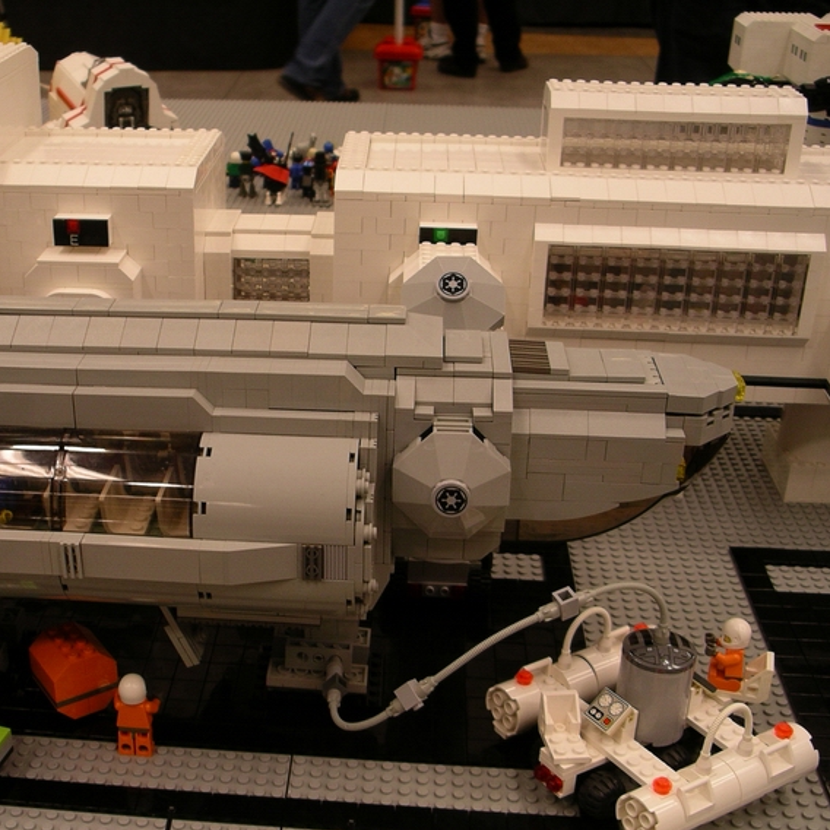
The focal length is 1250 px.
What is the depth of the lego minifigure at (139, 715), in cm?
57.2
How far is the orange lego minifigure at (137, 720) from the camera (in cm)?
57.2
